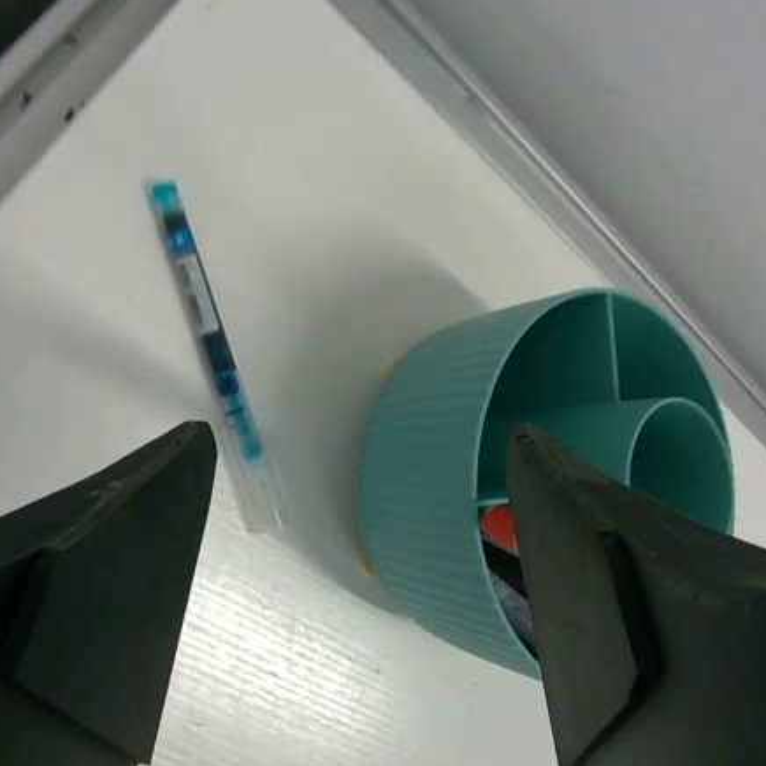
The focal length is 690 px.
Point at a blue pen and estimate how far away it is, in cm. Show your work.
Pixel: (252, 473)
Edges: (166, 181), (269, 528)
Span in pixels = sqrt((269 - 166)^2 + (528 - 181)^2) = 362 px
True span: about 14.2 cm
Distance from the camera = focal length * true span / span in pixels = 690 * 14.2 / 362 = 27.1 cm
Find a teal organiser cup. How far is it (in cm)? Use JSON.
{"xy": [584, 364], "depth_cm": 26.7}
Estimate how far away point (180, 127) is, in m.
0.275
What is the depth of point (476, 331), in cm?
26.2
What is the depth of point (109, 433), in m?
0.246
